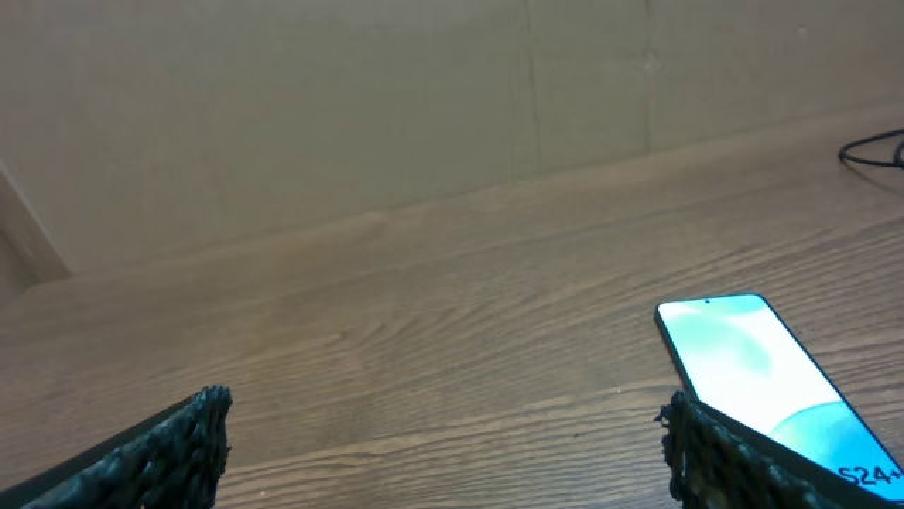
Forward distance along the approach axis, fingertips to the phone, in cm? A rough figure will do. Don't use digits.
fifteen centimetres
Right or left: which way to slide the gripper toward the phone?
right
